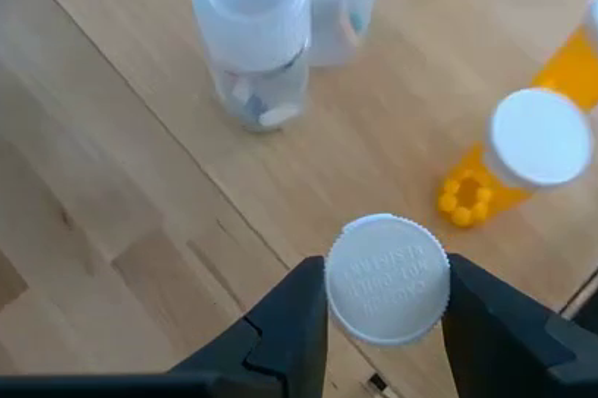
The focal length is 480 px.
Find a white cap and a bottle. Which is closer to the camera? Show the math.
White cap: pixel (386, 259), depth ~ 9.5 cm
Bottle: pixel (529, 158), depth ~ 12.3 cm
Compare the depths: 9.5 < 12.3
Closer: white cap
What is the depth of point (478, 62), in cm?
19.2
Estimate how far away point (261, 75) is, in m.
0.140
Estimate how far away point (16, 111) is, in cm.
31.8
